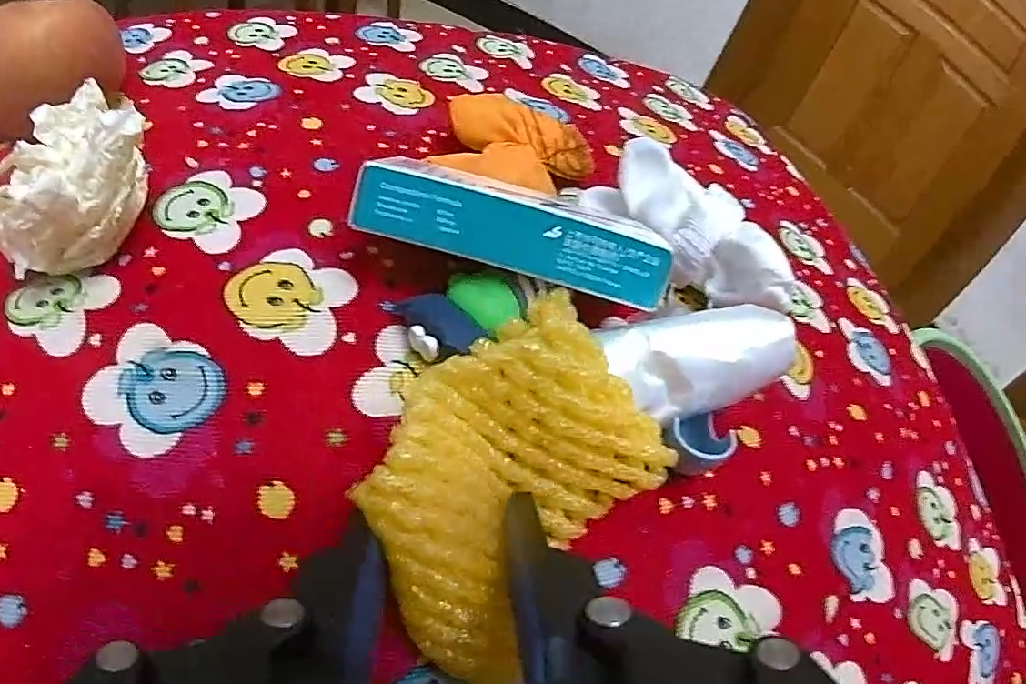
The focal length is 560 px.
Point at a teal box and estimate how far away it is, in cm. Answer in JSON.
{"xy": [497, 224], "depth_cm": 14.6}
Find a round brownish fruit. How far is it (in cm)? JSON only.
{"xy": [32, 52], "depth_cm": 15.0}
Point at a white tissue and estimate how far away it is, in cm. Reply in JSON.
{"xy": [73, 196], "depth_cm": 11.9}
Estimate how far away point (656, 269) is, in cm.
14.6
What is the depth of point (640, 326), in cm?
13.7
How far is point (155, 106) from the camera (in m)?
0.20
